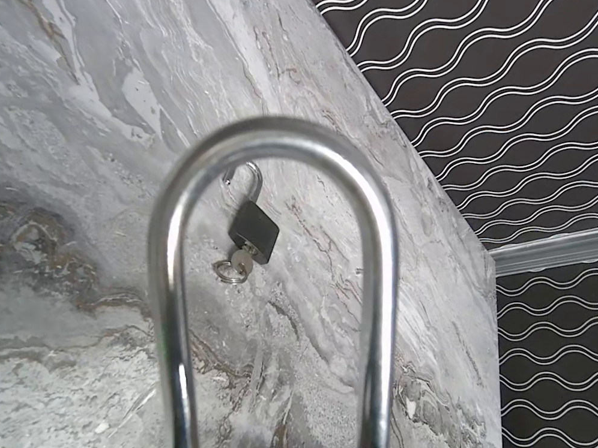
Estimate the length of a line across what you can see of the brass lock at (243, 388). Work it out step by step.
True span ≈ 4.7 cm
Edge pixels: (162, 388), (391, 388)
Apparent span = 391 - 162 = 229 px
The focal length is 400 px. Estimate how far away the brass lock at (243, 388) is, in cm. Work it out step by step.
Depth = focal length × true span / apparent span = 400 × 4.7 / 229 = 8.2 cm
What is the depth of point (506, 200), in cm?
64.7
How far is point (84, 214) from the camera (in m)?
0.199
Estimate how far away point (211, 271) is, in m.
0.252
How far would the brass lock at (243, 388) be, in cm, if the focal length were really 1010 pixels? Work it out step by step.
Depth = focal length × true span / apparent span = 1010 × 4.7 / 229 = 20.7 cm
